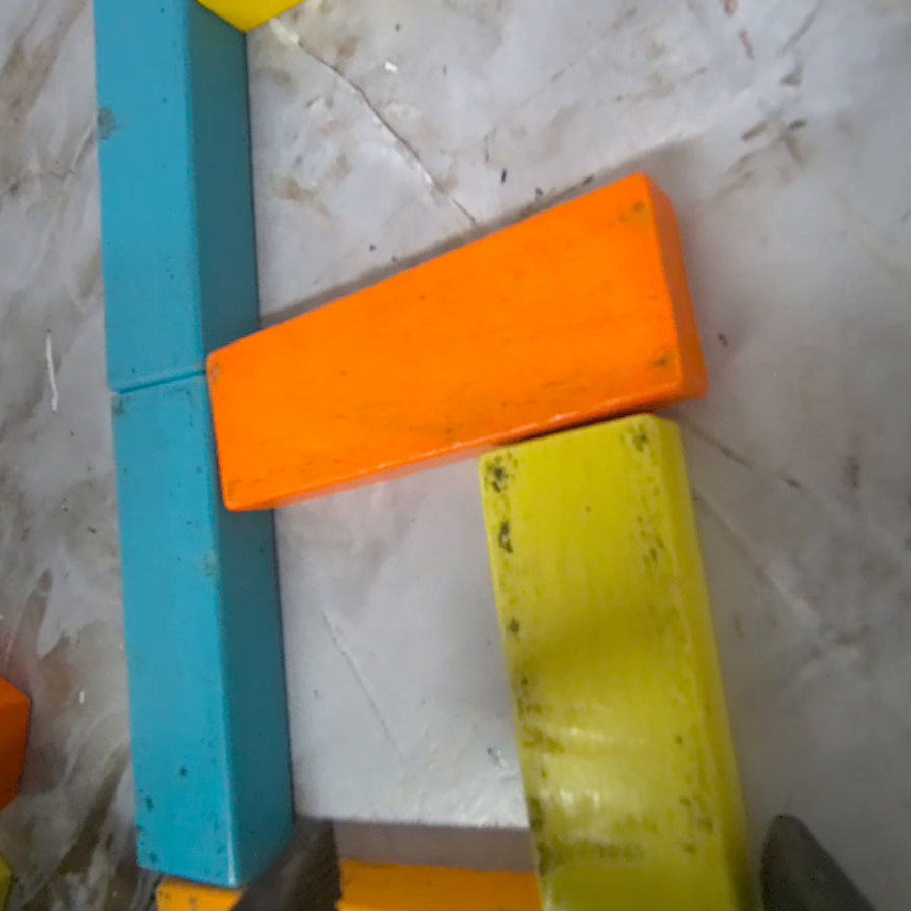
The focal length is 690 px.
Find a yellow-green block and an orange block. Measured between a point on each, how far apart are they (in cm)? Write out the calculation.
Yellow-green block: pixel (602, 594), depth ~ 9.4 cm
Orange block: pixel (526, 336), depth ~ 10.0 cm
Gap across the image ~ 3.5 cm
Depth gap = 10.0 - 9.4 = 0.6 cm
Distance = sqrt(gap across the image**2 + depth gap**2) = sqrt(3.5**2 + 0.6**2) = 3.6 cm
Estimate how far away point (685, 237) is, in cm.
10.4
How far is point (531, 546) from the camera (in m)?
0.099
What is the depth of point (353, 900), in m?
0.117
